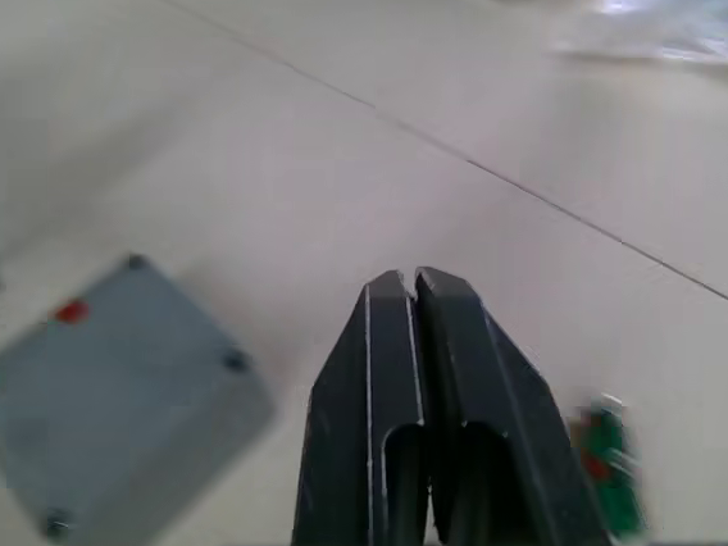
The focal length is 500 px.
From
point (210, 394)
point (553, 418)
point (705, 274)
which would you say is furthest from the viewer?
point (705, 274)

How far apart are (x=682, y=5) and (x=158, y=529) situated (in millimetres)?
422

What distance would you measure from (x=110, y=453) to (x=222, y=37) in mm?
320

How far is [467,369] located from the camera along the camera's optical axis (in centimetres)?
6.6

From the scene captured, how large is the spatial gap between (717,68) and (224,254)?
32.7cm

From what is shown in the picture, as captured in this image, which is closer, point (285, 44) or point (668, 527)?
point (668, 527)

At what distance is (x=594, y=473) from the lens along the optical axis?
0.582 ft

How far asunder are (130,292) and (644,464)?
195 millimetres

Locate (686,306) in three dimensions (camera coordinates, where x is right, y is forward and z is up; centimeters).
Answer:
(14.5, 22.0, -1.5)

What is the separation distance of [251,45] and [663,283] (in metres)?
0.31

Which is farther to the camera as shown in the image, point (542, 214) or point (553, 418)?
point (542, 214)

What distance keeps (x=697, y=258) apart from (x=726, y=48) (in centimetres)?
18.2

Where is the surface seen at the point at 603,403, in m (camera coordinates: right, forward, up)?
(0.093, 0.194, -0.051)

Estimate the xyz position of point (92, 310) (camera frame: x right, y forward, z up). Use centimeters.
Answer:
(-9.5, 17.6, -1.3)

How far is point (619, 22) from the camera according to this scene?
0.34 meters

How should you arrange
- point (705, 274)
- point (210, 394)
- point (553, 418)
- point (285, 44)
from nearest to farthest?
point (553, 418) < point (210, 394) < point (705, 274) < point (285, 44)

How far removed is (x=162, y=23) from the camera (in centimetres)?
38.4

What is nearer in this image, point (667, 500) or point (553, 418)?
point (553, 418)

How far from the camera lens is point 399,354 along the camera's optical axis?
0.227ft

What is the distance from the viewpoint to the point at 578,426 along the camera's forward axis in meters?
0.19

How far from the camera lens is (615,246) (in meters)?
0.24

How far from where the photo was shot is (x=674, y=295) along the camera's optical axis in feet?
0.74

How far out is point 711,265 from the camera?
0.23 meters
